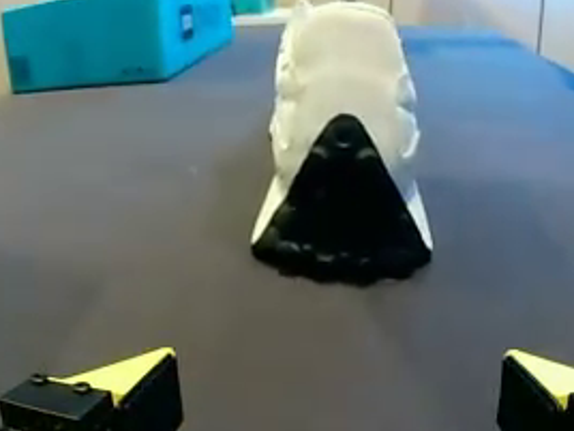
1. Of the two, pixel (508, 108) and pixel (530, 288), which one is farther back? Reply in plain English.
Pixel (508, 108), I'd say.
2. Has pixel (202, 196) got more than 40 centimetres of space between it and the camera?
No
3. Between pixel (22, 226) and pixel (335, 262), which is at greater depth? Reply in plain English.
I'd go with pixel (22, 226).
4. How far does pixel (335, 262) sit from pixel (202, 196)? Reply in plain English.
I get 12.4 centimetres.
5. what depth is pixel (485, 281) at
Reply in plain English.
About 20.4 centimetres from the camera.
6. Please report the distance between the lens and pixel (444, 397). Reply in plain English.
15.0 centimetres, roughly.
